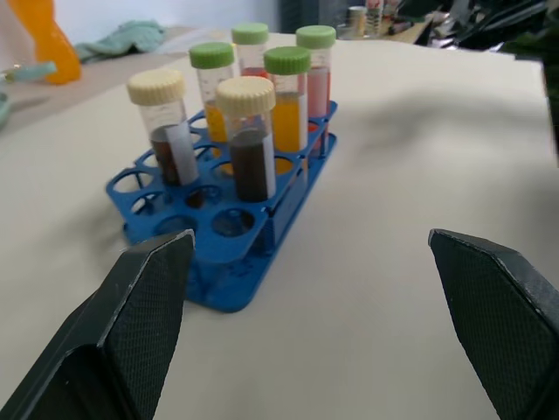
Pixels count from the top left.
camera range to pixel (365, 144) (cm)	37.4
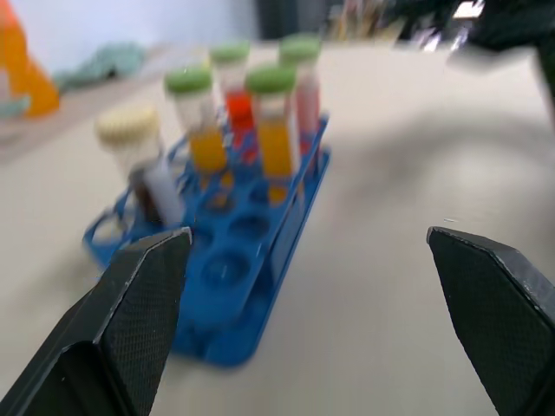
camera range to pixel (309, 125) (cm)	28.8
